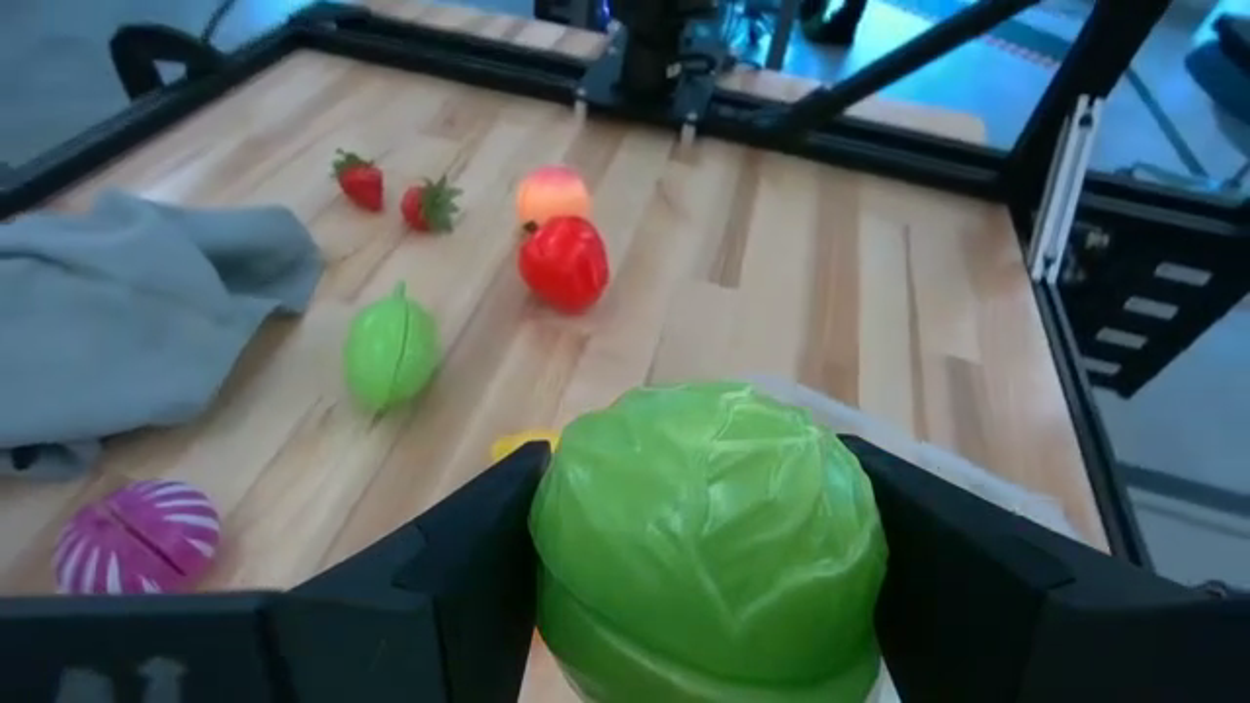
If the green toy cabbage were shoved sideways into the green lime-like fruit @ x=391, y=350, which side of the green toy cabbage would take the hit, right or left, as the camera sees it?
left

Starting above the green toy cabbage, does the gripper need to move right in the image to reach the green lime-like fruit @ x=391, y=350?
no

